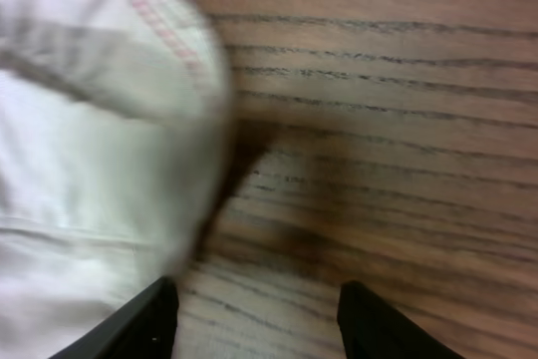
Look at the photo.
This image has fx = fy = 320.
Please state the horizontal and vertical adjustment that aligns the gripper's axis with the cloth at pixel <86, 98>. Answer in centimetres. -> left: 6.2 cm / up: 4.9 cm
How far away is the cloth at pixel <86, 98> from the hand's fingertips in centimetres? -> 9.2 cm
